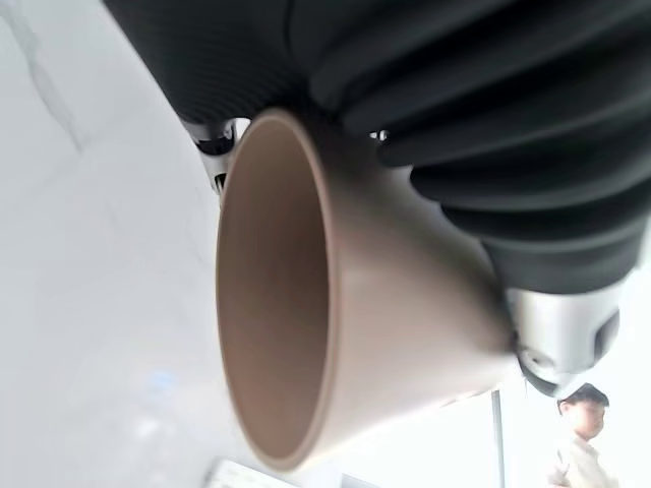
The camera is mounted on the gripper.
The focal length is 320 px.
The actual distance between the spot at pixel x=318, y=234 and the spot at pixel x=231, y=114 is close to 5.7 cm.
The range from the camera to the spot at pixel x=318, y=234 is 13.0 cm.
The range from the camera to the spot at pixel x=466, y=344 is 8.1 cm.
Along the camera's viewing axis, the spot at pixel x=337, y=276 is 6.4 cm out.
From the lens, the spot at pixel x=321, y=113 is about 7.7 cm away.
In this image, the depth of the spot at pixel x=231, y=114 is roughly 8.5 cm.
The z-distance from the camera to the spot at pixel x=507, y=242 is 6.2 cm.
